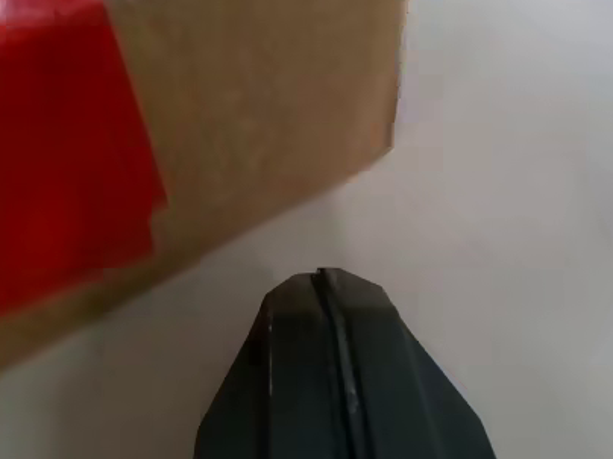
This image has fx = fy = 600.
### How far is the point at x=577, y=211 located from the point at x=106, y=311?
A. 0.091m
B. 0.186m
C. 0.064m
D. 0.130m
A.

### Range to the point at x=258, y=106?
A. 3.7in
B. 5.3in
A.

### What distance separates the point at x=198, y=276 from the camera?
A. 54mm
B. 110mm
B.

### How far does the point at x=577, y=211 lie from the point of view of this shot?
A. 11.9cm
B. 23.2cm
A.

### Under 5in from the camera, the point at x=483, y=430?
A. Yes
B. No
A.

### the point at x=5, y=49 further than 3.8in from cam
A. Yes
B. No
B.

